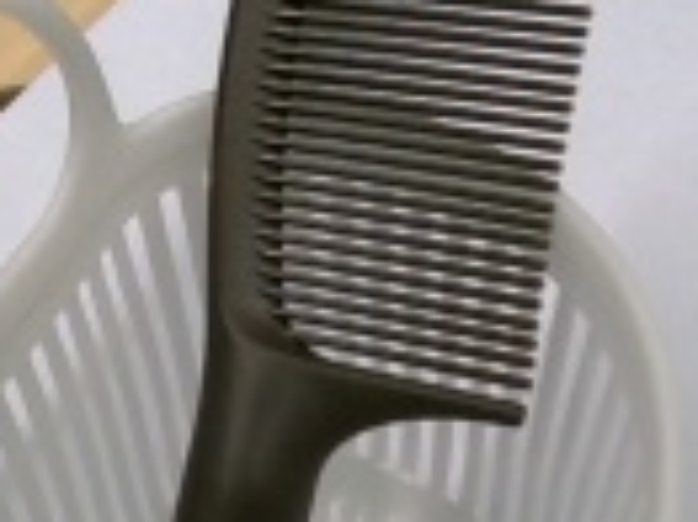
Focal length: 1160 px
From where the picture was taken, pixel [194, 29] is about 0.35 metres away.
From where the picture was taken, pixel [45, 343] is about 0.17 metres away.
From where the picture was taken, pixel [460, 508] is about 0.22 metres away.
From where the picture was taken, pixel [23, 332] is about 0.16 metres away.
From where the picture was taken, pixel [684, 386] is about 0.25 metres away.
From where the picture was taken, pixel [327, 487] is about 0.23 metres away.
